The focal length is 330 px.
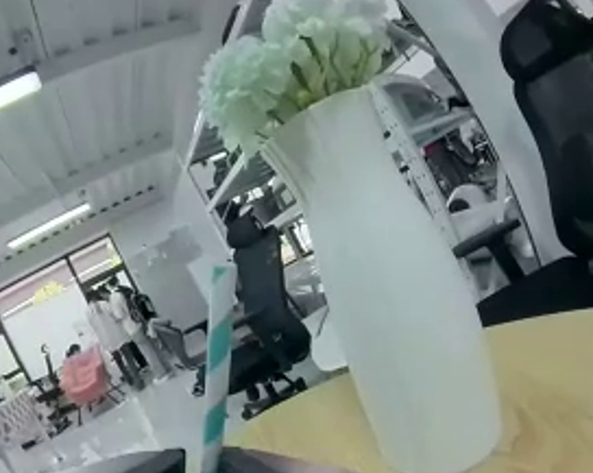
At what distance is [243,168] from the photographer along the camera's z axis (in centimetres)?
213.3

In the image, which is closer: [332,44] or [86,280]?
[332,44]

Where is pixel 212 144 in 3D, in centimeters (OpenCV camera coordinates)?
(-66.0, -77.0, 266.1)

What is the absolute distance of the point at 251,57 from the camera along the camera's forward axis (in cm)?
15.6

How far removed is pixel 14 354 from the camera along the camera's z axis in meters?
2.897

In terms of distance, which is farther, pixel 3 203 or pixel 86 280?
pixel 86 280

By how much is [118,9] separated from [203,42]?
2.641 feet

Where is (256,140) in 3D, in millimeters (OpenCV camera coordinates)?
(-23, -59, 204)

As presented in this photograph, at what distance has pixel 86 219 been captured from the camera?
3765 millimetres

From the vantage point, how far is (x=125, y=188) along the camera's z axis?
165.14 inches

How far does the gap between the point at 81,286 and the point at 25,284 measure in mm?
754

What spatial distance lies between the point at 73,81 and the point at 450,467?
126.84 inches

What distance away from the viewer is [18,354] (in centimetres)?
292.7

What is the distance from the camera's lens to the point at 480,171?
4.540m

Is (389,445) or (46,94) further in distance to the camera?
(46,94)

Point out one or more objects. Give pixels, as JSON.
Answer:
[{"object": "teal-and-white striped straw", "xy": [212, 386]}]

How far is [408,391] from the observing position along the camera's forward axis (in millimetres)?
186

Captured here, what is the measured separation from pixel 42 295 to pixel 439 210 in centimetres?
426.0
